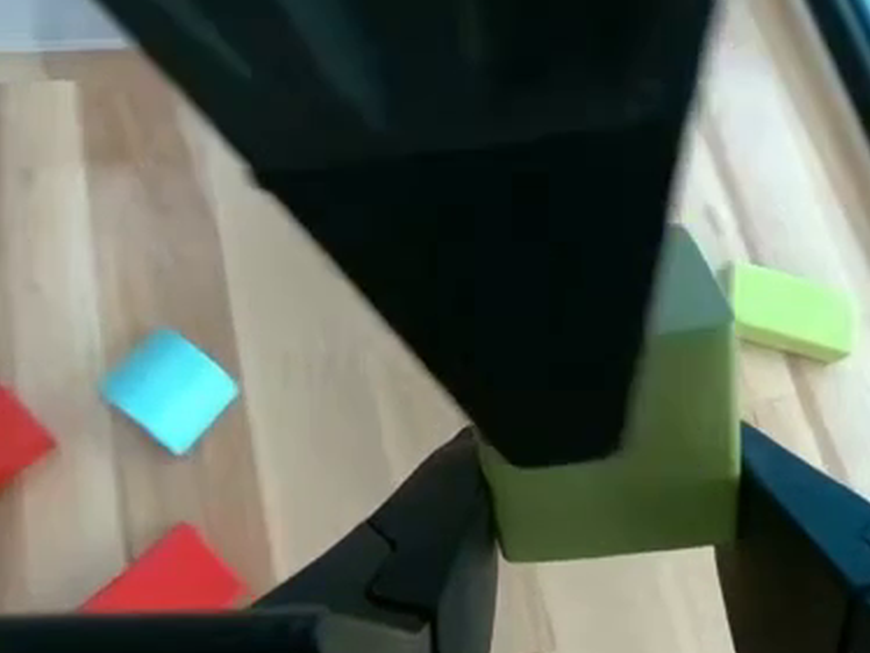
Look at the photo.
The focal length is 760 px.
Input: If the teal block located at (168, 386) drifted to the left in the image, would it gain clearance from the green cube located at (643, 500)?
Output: yes
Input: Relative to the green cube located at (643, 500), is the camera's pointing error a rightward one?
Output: no
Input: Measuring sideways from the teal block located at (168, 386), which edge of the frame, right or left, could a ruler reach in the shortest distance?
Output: left
